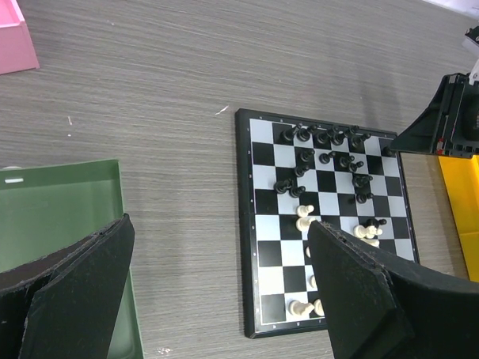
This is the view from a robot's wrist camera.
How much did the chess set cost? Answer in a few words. Can't tell from the photo.
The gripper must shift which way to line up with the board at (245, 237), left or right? Right.
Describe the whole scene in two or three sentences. A black-and-white checkered board holding dark and cream-coloured chess pieces lies on a greyish wood-grain surface. A green tray is on the left, with something pink in the upper left corner and something yellow at the right edge. Two dark gripper fingers reach in from the bottom, and another black mechanical part comes in from the right over the board.
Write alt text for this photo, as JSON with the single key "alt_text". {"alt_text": "View from above of a checkered board with dark and pale game pieces on a wood-grain surface, with a green tray to the left and dark gripper parts at the edges."}
